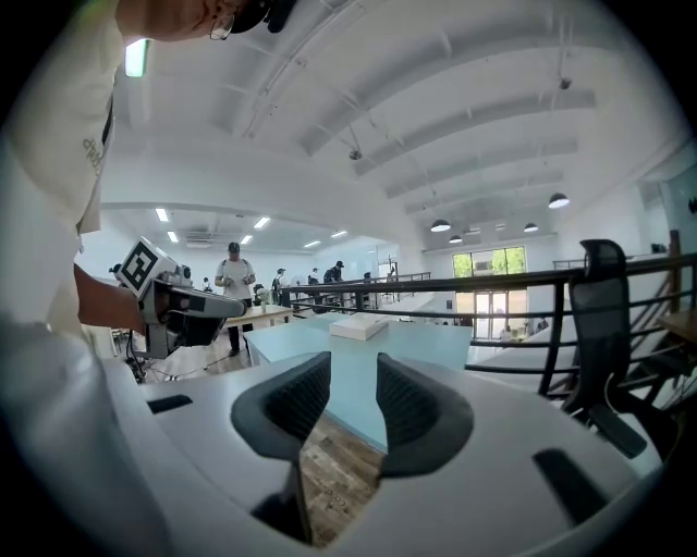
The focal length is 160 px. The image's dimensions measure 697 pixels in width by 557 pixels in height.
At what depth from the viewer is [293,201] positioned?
2.718 m

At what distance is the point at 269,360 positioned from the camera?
0.620m

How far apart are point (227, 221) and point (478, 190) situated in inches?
342.12

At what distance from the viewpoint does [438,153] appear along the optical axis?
311.6 centimetres

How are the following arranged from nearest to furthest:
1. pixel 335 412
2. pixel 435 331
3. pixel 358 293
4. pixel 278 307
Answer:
1. pixel 335 412
2. pixel 435 331
3. pixel 358 293
4. pixel 278 307

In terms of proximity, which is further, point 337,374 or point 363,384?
point 337,374

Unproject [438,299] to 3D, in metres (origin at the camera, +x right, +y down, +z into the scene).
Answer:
(4.553, 1.247, 7.829)

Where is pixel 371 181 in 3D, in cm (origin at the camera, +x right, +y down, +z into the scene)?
(64.3, -273.5, 436.7)

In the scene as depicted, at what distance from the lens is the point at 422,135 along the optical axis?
260.6cm

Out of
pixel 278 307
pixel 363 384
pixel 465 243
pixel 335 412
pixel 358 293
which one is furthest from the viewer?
pixel 465 243

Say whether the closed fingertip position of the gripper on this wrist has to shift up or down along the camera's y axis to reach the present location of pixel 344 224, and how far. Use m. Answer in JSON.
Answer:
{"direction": "up", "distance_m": 1.206}

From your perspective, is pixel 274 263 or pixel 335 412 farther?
pixel 274 263

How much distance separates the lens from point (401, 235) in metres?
5.678

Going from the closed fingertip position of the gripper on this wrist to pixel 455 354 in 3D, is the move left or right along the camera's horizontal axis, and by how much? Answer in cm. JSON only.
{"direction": "right", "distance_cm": 42.5}

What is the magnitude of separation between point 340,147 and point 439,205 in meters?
4.023

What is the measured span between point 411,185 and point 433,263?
3565 millimetres

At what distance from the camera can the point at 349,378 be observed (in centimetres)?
49.3

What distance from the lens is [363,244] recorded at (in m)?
5.985

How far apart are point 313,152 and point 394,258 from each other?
4.164 meters

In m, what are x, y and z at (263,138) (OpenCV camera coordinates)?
(-1.511, -2.392, 2.186)

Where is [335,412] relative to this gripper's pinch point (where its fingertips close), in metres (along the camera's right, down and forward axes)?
(-0.027, 0.286, 0.229)

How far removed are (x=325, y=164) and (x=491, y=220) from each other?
236.46 inches

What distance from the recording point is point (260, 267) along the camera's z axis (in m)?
6.208

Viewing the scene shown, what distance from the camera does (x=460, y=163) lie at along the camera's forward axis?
3365mm

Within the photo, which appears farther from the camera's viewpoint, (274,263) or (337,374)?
(274,263)

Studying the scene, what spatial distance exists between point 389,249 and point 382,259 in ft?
1.381

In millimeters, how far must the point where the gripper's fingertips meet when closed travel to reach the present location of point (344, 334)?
806
